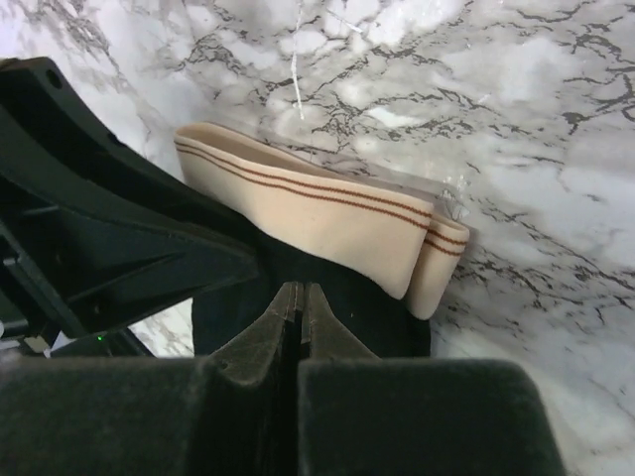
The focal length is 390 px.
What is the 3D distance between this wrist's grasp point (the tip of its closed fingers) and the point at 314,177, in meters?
0.044

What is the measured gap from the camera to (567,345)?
121mm

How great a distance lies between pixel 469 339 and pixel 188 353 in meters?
0.269

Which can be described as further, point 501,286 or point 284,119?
point 284,119

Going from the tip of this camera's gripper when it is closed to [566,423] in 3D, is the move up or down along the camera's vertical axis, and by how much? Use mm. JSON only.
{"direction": "down", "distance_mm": 42}

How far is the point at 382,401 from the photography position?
3.2cm

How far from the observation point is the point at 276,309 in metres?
0.111

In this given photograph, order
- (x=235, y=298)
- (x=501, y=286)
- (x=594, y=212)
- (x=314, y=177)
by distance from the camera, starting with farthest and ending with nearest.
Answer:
1. (x=235, y=298)
2. (x=314, y=177)
3. (x=501, y=286)
4. (x=594, y=212)

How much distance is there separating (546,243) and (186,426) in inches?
4.52

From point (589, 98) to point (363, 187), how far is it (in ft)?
0.227

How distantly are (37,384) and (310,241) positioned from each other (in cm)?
13.0

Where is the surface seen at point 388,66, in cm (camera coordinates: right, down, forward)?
(2.3, -5.8, 13.0)

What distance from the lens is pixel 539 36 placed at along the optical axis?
100 millimetres

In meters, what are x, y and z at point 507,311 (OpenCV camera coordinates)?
(0.063, 0.024, 0.130)

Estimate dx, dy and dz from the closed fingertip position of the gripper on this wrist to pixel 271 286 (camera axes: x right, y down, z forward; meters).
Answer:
(-0.020, 0.004, 0.054)

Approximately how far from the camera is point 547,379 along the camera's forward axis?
129 millimetres

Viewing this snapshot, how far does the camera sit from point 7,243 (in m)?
0.136

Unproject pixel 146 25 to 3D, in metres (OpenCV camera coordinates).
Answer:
(-0.098, -0.121, 0.217)

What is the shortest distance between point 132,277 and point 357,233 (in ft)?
0.318

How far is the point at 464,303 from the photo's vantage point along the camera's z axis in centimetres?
14.0

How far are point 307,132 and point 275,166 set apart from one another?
2.1 centimetres

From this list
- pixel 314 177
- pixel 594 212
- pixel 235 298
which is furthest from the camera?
pixel 235 298

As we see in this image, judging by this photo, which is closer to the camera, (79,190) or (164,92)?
(79,190)

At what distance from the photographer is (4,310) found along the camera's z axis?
0.149 m

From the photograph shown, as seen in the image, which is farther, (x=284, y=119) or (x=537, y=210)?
(x=284, y=119)

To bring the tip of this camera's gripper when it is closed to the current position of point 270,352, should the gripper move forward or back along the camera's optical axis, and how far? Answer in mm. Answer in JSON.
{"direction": "back", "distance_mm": 68}

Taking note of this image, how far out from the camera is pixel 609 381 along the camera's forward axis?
11.6 centimetres
